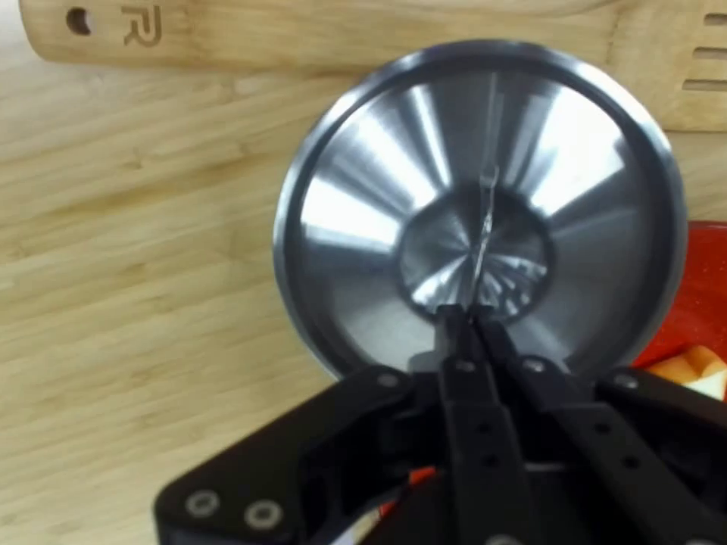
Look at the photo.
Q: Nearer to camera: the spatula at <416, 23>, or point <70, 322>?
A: The spatula at <416, 23>.
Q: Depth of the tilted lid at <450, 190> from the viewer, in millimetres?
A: Approximately 178 mm.
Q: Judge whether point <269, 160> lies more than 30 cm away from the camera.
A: No.
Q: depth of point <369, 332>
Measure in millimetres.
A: Approximately 191 mm.
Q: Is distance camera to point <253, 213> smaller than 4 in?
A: No.
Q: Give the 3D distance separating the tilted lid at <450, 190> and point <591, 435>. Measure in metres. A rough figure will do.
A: Approximately 0.10 m.
